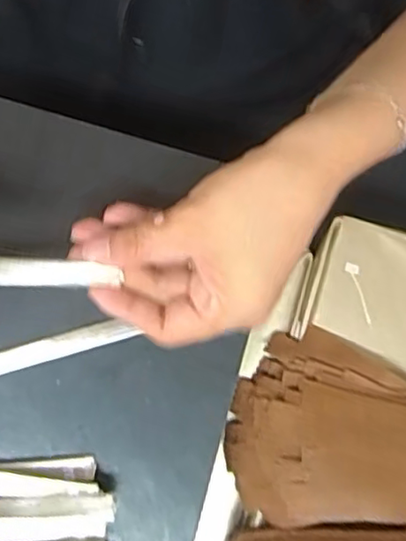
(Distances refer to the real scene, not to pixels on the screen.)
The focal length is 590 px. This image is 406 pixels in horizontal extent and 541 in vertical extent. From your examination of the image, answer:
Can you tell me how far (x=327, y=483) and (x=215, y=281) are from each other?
12.3 centimetres

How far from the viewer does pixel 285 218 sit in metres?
0.267

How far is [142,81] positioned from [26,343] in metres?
0.209

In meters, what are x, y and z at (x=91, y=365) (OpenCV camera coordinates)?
(-0.064, 0.051, 0.335)

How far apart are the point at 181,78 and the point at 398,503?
0.279m

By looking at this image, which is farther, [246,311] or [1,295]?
[1,295]

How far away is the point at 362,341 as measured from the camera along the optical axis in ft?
1.211

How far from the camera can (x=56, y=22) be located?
1.381ft

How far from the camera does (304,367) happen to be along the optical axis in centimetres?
35.2

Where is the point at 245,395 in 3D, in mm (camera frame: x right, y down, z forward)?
(21, 66, 356)

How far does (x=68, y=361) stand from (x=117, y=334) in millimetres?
33

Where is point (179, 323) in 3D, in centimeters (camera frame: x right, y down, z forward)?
(-1.2, 2.2, 27.9)

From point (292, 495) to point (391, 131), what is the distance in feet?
0.610

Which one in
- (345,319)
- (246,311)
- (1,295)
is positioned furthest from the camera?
(345,319)

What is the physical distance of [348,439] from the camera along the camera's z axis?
32.7 cm

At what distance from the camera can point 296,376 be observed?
0.349m

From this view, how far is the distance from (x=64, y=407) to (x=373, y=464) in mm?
156

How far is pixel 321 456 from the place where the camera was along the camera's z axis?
32.8 centimetres

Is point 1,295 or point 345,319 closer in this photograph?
point 1,295

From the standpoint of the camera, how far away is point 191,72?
407 millimetres

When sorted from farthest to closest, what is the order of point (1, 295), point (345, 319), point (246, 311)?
point (345, 319)
point (1, 295)
point (246, 311)

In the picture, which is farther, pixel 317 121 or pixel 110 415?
pixel 110 415

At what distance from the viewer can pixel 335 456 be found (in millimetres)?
326
